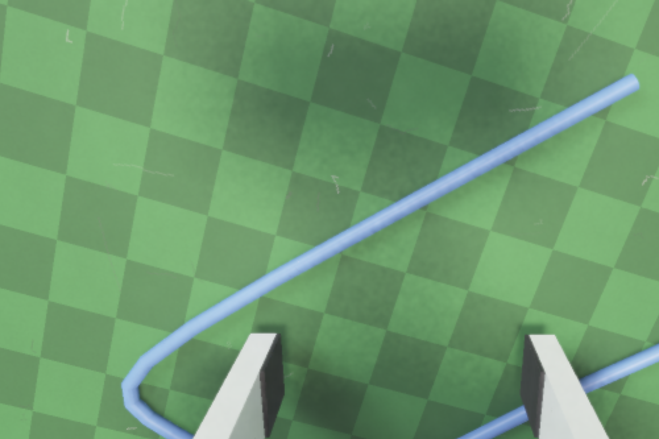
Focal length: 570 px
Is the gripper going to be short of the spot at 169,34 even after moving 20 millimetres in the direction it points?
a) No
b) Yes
a)
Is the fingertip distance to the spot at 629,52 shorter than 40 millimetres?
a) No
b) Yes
a)
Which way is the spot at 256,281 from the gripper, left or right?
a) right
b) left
b)
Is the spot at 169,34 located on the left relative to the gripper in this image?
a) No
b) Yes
b)
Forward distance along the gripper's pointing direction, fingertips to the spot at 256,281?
0.2 inches
